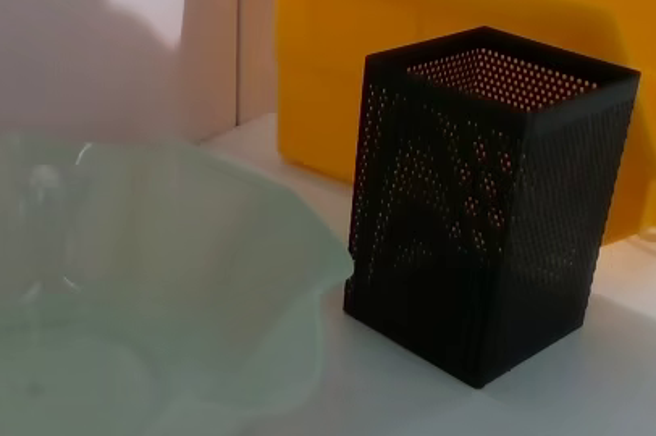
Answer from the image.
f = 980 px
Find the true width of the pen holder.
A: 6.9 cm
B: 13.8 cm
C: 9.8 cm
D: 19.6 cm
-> C
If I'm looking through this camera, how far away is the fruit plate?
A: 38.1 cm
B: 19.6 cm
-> A
